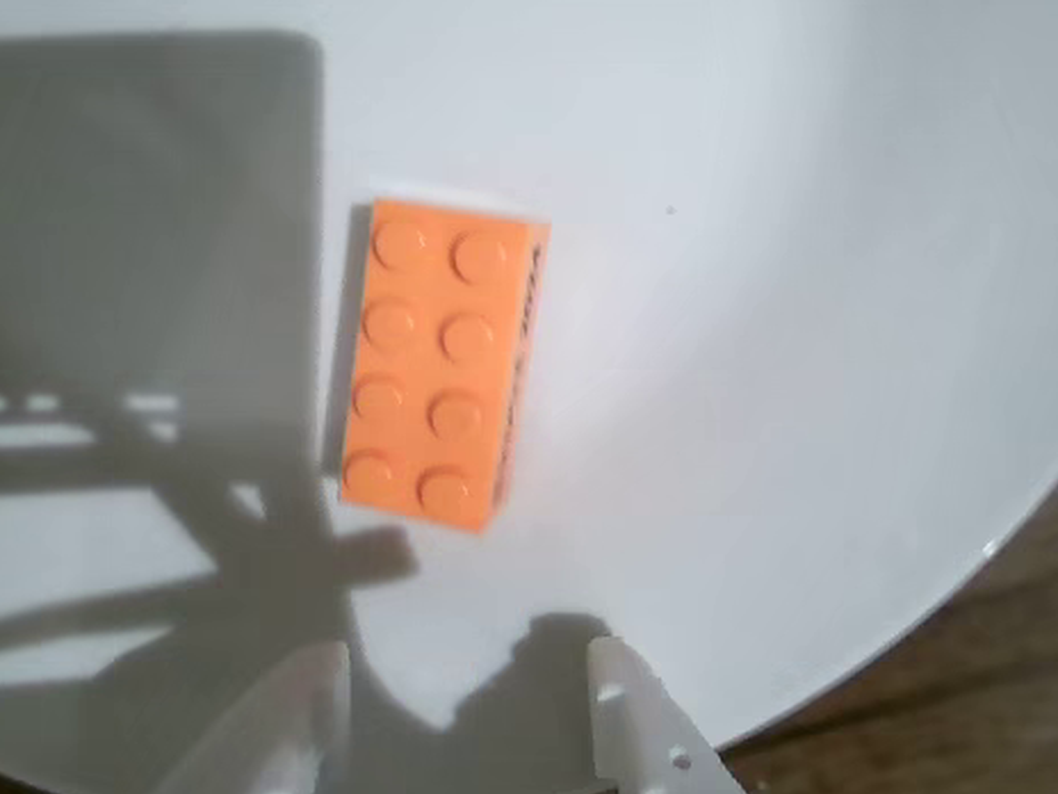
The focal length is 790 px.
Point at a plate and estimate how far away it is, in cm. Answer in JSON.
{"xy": [917, 128], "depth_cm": 9.1}
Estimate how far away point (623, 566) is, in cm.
9.4
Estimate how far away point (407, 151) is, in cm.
10.6
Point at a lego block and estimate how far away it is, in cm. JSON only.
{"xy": [441, 363], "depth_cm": 9.3}
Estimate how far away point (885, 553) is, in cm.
8.6
